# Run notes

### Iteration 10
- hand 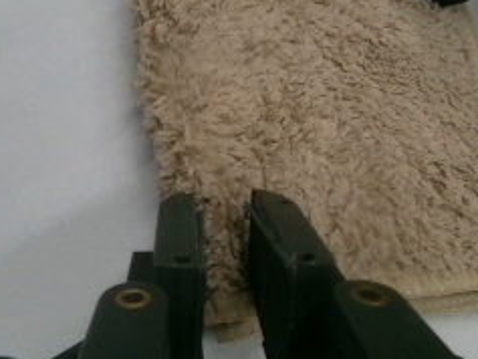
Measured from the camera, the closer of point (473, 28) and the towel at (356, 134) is the towel at (356, 134).
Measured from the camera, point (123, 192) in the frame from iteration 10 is 11.6 centimetres away.
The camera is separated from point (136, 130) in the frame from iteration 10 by 12.5 centimetres.

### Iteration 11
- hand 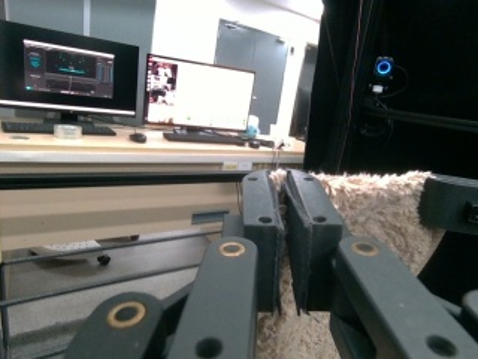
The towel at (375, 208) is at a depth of 15.5 centimetres.
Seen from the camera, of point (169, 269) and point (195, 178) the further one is point (169, 269).
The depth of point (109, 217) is 144.0 centimetres.

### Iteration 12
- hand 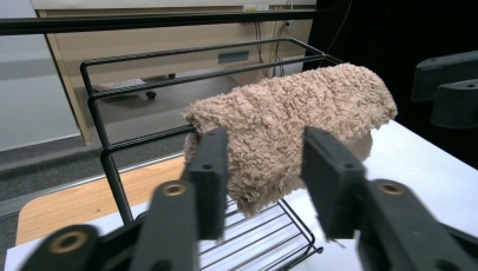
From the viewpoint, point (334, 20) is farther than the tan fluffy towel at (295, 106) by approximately 123.1 centimetres.
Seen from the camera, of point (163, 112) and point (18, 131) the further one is point (163, 112).
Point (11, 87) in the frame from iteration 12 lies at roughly 106.8 centimetres from the camera.
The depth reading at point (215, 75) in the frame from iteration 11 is 183.4 centimetres.
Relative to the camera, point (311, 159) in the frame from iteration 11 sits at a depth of 156.8 centimetres.
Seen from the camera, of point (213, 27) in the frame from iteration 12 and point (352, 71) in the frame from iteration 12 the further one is point (213, 27) in the frame from iteration 12.
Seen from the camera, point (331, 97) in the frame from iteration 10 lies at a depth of 12.9 centimetres.
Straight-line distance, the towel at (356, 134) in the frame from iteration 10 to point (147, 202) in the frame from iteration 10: 5.9 centimetres.
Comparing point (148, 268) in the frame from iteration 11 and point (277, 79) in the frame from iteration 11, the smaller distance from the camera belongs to point (148, 268) in the frame from iteration 11.
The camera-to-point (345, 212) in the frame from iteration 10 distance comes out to 11.2 centimetres.
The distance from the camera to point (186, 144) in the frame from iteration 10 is 10.6 centimetres.
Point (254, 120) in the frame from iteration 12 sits 13.8 centimetres from the camera.
